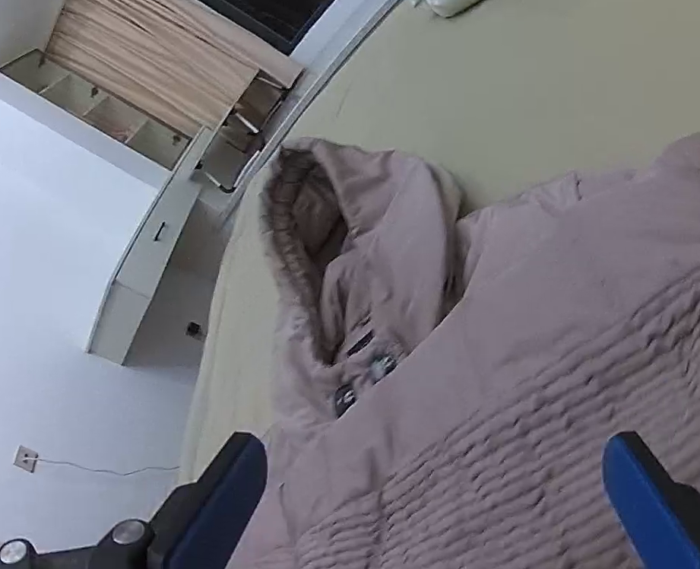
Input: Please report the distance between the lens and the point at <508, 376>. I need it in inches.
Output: Somewhere near 7.7 in.
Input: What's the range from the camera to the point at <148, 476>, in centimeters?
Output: The camera is 177.8 cm from the point at <148, 476>.
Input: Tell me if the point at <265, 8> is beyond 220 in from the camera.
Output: No
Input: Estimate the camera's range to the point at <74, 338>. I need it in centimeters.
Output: It's roughly 193.2 cm from the lens.
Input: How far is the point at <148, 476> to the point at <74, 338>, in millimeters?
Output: Just about 724 mm.
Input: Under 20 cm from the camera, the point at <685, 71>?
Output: No
